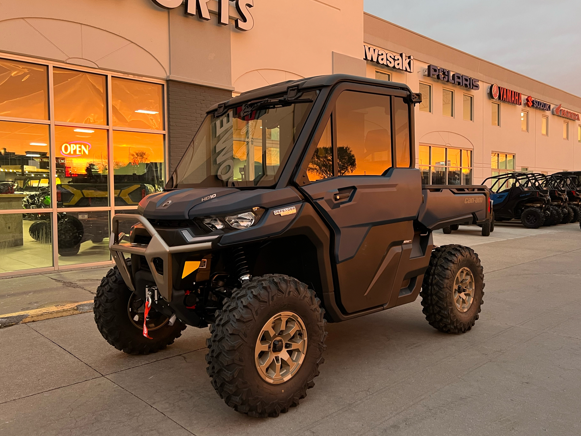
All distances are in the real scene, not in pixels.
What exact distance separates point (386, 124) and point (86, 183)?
7.00 meters

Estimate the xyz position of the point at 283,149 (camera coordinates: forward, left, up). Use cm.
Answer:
(379, 6, 53)

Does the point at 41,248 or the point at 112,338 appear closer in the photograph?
the point at 112,338

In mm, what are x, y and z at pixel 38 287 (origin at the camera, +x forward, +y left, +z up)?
(7659, 3875, -1066)

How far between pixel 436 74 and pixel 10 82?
58.6 ft

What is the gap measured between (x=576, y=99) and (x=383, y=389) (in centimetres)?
4001

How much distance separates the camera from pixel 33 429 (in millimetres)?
3287

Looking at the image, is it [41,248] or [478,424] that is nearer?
[478,424]

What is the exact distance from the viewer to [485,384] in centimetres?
387

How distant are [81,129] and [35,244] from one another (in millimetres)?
2293

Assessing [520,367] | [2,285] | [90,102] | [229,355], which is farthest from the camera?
[90,102]

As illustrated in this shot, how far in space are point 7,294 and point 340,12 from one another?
11.1m

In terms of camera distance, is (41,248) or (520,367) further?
(41,248)

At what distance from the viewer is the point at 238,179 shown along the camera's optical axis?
400cm

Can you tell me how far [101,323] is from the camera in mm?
4430

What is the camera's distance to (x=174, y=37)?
33.7 ft

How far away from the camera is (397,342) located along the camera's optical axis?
196 inches

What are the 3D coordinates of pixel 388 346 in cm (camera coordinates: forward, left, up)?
(488, -97, -126)

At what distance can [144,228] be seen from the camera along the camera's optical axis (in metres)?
3.66

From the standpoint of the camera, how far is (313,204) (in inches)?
146

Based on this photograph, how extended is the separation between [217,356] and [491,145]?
25.6 meters

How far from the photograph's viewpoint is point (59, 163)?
913 centimetres

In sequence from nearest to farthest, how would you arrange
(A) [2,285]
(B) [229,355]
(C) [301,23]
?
1. (B) [229,355]
2. (A) [2,285]
3. (C) [301,23]
